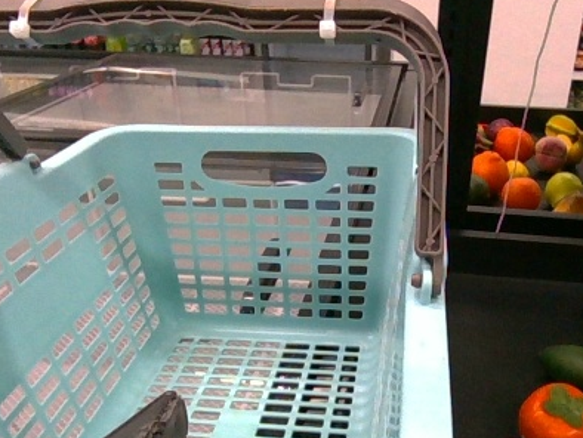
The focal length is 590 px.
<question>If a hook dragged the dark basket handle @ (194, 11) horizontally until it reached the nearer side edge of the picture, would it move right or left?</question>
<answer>Left.</answer>
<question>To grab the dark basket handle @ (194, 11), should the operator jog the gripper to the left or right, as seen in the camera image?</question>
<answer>Left.</answer>
